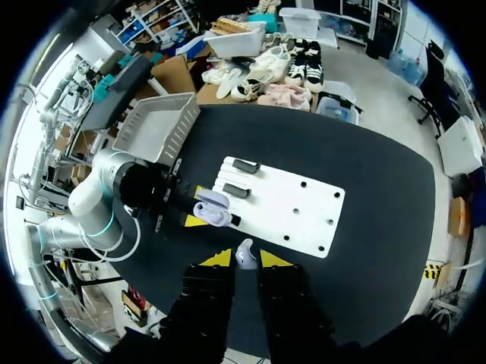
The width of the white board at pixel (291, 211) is 158 mm.
